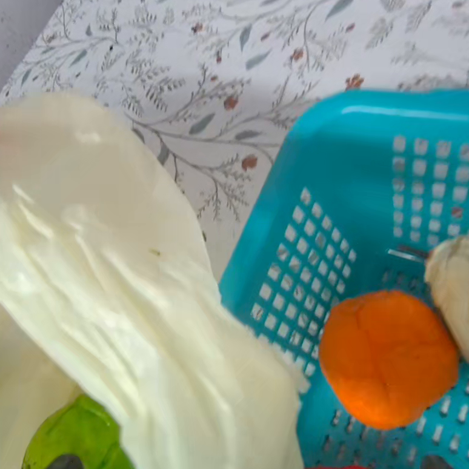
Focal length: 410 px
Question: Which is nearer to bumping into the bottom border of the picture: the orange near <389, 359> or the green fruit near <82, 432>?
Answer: The green fruit

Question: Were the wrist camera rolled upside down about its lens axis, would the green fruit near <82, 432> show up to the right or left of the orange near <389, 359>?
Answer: Right

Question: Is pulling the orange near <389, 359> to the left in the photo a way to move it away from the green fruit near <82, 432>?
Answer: No

